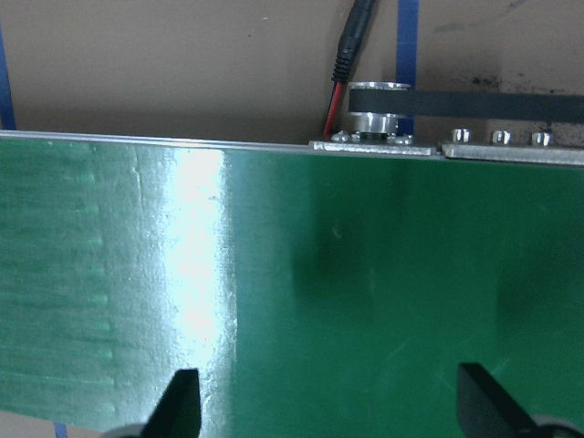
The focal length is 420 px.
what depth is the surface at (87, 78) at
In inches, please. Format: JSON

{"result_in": 10}

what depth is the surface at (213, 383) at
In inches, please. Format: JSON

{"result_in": 8}

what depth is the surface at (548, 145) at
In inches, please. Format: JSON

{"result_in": 6}

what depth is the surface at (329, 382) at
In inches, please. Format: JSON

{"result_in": 7}

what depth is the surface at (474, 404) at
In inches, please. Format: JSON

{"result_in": 5}

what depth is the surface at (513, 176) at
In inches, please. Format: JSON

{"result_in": 6}

